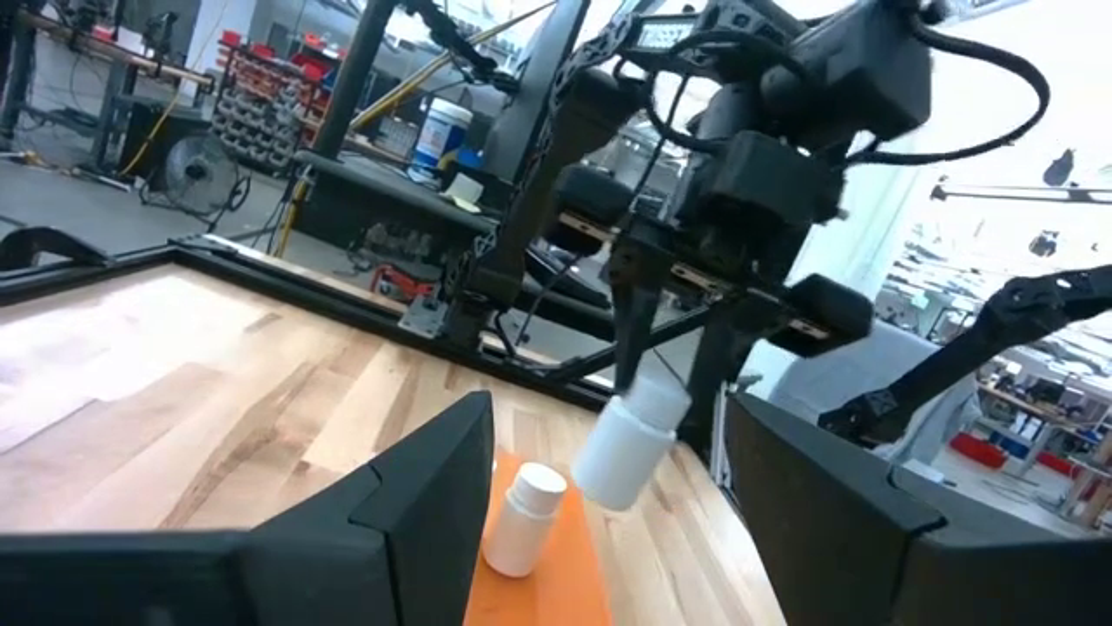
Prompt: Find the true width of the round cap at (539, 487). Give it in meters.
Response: 0.034 meters.

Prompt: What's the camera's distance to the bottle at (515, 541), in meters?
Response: 0.394 meters.

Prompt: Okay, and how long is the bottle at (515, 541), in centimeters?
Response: 7.9 centimeters.

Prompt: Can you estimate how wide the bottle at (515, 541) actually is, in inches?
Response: 1.4 inches.

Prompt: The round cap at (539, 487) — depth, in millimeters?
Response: 393 millimeters.

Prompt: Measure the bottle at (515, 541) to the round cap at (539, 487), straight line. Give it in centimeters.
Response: 4.2 centimeters.

